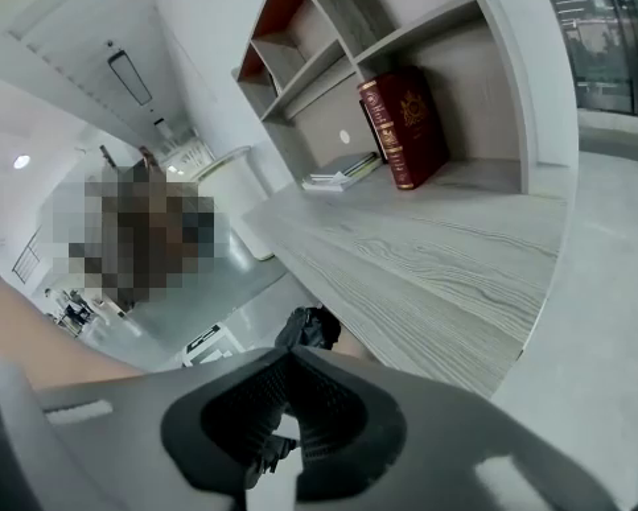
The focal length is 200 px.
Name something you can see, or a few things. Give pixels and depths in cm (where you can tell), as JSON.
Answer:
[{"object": "umbrella", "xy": [307, 328]}, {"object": "red book", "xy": [402, 128], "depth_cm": 34.9}]

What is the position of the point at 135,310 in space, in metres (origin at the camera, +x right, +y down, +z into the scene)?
(-2.728, 0.855, 2.188)

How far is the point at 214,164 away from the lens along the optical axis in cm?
109.5

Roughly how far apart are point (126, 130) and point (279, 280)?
4087 millimetres

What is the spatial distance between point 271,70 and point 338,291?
71.6cm

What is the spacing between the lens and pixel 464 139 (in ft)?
1.26

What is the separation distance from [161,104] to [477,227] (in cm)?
454.6

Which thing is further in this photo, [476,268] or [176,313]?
[176,313]

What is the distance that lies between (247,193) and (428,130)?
1.25 m

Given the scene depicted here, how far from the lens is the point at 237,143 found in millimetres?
1843

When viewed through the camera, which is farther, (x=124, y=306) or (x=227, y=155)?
(x=124, y=306)

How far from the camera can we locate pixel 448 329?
0.575ft

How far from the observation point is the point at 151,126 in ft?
8.92

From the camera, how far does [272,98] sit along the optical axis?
796mm

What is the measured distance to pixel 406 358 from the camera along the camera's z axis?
175mm

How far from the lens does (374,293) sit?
9.96 inches

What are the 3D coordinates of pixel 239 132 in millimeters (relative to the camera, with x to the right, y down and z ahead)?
(-714, -1159, 1585)

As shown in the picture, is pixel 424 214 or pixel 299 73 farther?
pixel 299 73
